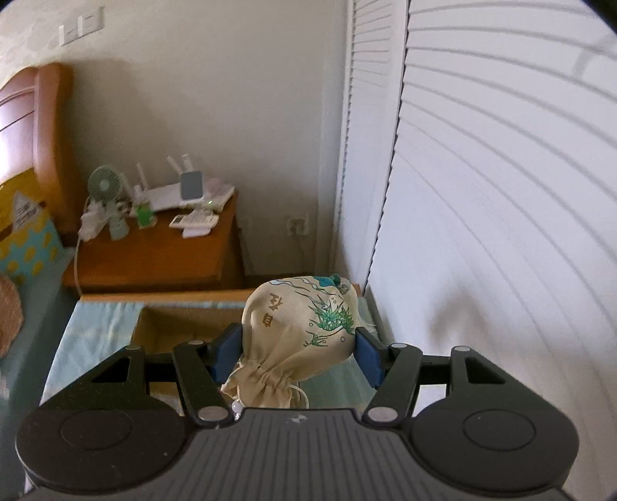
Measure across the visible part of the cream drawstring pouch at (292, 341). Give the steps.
Physical span ≈ 5.1 cm
Opposite edges: (242, 327), (349, 357)
Span in the image = √((349 - 242)² + (357 - 327)²) = 111 px
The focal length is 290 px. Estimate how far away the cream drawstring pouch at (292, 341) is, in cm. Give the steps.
Distance = focal length × physical span / span in the image = 290 × 5.1 / 111 = 13.3 cm
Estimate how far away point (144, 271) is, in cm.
61.2
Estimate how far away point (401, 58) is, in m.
0.279
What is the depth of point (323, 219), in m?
1.023
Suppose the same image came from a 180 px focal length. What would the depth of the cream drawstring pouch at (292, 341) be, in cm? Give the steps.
Distance = focal length × physical span / span in the image = 180 × 5.1 / 111 = 8.3 cm
